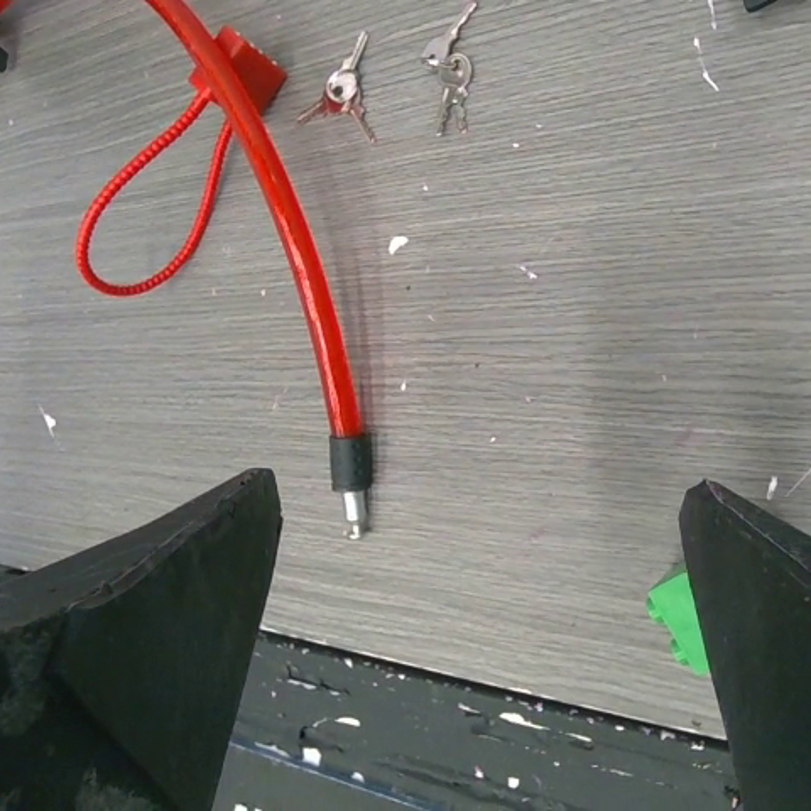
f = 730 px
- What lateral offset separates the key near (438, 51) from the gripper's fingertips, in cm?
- Left by 2.1 cm.
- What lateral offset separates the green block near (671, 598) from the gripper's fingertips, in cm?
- Right by 6.2 cm.
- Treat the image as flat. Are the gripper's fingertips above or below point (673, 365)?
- Below.
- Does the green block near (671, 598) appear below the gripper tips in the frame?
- Yes.
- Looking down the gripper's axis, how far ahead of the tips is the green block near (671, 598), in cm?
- 2.3 cm.
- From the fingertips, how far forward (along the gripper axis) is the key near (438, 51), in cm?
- 22.8 cm.
